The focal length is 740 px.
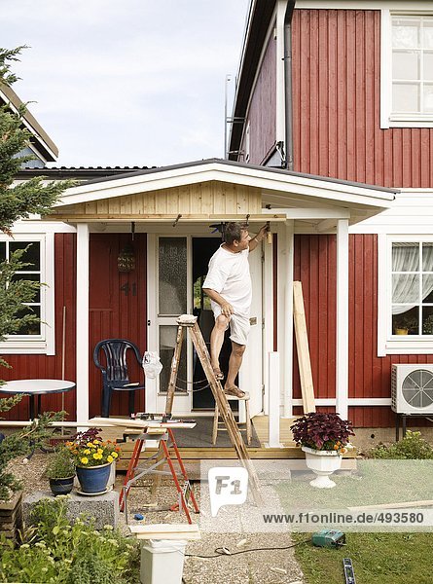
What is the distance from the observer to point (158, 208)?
751cm

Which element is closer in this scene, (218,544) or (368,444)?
(218,544)

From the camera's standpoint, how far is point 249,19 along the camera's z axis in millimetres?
10977

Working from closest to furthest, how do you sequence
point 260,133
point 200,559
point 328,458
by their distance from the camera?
1. point 200,559
2. point 328,458
3. point 260,133

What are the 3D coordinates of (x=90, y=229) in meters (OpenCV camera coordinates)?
(-1.41, -0.70, 8.22)

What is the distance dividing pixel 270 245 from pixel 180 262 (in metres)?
1.16

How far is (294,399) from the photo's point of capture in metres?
9.35

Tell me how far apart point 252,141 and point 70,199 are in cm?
803

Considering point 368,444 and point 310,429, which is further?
point 368,444

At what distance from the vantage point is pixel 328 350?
9.42 metres

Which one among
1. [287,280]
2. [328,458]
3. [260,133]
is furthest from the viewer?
[260,133]

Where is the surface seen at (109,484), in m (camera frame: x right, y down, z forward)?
(-0.86, 1.55, 5.93)

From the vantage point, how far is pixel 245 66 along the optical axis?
1349cm

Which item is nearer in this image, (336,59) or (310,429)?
(310,429)

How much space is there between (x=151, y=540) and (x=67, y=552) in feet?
1.74

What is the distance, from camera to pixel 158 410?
900cm

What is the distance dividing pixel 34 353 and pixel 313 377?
3.55m

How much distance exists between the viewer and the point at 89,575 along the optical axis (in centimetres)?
413

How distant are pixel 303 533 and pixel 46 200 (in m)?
3.26

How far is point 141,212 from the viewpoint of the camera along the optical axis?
752 cm

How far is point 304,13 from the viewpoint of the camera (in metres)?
9.38

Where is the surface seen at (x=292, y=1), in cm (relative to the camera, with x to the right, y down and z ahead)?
(92, -354, 898)

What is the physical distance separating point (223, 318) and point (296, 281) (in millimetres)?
2080
